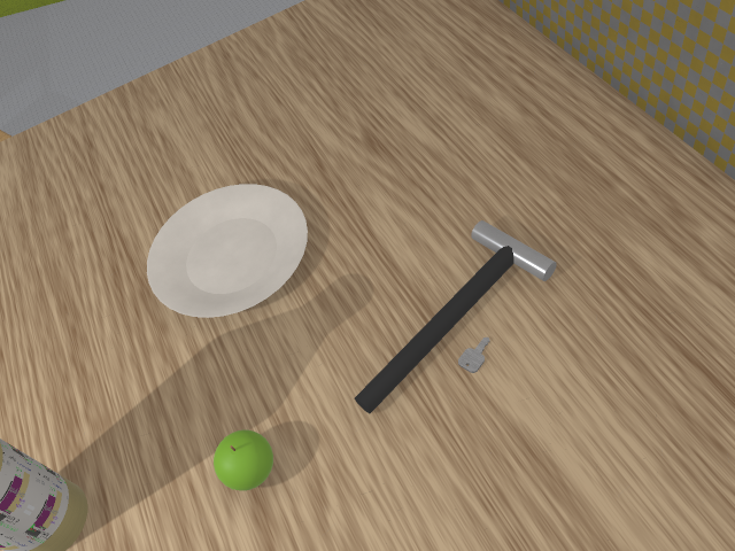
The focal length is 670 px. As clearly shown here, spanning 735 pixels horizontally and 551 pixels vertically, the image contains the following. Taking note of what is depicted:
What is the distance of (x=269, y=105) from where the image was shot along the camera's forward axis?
43.46 inches

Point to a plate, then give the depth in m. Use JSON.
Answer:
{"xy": [226, 250], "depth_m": 0.931}

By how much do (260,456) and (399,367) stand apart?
179 mm

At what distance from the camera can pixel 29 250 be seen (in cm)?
100.8

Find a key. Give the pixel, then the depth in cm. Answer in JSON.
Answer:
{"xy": [473, 357], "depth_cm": 76.9}

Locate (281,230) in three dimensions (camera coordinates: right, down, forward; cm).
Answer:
(-11.9, -6.3, 92.8)

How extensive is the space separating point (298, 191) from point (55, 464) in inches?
18.72

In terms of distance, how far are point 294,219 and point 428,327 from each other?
26.3 centimetres

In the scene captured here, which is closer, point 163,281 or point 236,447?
point 236,447

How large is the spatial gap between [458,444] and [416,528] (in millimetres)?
98

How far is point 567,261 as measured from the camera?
0.825 m

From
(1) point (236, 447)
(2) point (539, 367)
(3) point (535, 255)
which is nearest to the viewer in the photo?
(1) point (236, 447)

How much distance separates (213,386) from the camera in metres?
0.814

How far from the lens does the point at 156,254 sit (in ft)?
3.047

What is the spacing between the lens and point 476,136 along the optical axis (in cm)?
97.7

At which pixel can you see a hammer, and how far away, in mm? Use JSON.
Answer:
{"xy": [457, 308], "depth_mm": 787}

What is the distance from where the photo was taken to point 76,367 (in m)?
0.866

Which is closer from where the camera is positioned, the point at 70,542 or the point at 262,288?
the point at 70,542

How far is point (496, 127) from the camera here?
979 mm

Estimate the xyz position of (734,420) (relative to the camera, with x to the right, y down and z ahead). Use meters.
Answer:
(0.372, 0.147, 0.680)
